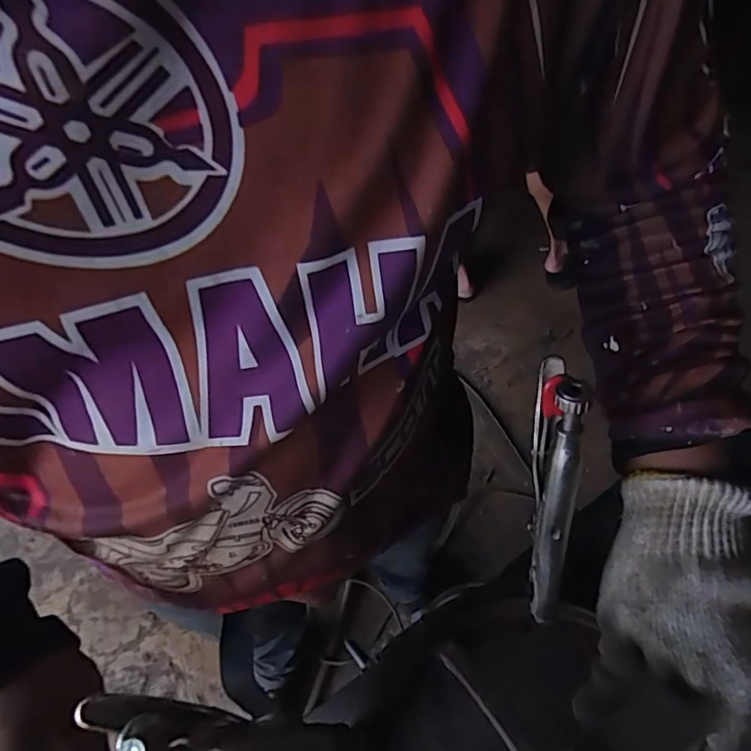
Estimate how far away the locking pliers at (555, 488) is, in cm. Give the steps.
Edges: (564, 365), (535, 621)
Real size across the view ≈ 12.8 cm
Size in pixels = √((564 − 535)² + (621 − 365)²) = 258 px
Focal length ≈ 530 px
Distance from the camera = focal length × real size / size in pixels = 530 × 12.8 / 258 = 26.3 cm
